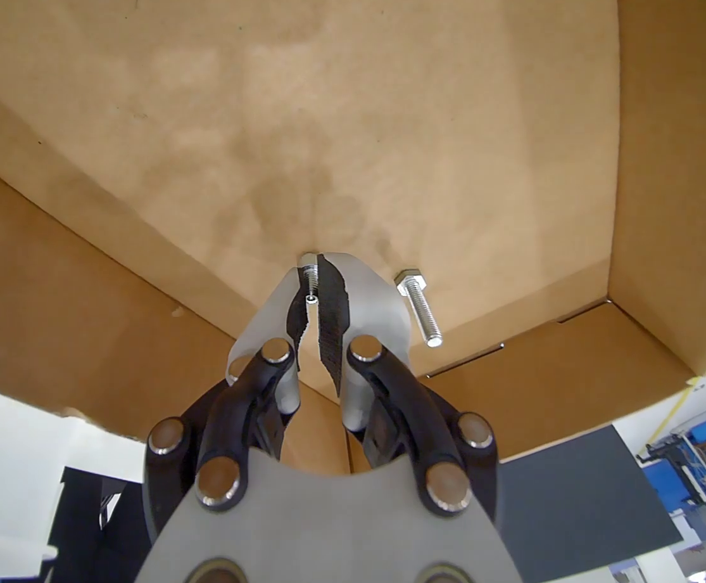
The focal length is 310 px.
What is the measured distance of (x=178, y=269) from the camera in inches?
5.05

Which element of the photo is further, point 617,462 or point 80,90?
point 617,462

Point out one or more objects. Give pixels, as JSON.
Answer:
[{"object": "small bolt", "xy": [309, 276]}]

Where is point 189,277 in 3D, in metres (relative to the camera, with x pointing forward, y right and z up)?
(0.133, -0.075, 0.006)

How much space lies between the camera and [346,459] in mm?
219

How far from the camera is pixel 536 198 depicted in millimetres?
133

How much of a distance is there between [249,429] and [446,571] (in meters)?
0.045

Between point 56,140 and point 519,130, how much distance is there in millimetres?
159

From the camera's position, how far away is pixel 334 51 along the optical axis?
83 millimetres

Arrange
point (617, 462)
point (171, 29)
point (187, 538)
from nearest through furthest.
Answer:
point (187, 538) < point (171, 29) < point (617, 462)

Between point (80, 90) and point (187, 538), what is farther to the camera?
point (80, 90)

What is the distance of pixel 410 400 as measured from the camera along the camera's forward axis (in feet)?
0.251

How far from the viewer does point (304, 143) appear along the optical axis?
0.330 ft

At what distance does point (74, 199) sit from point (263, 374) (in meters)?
0.095

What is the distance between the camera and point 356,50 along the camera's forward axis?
0.277 ft

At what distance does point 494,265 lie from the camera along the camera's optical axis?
6.26 inches

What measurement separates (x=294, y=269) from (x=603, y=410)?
7.41 inches

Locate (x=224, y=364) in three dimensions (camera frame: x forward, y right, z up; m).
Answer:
(0.153, -0.066, -0.037)
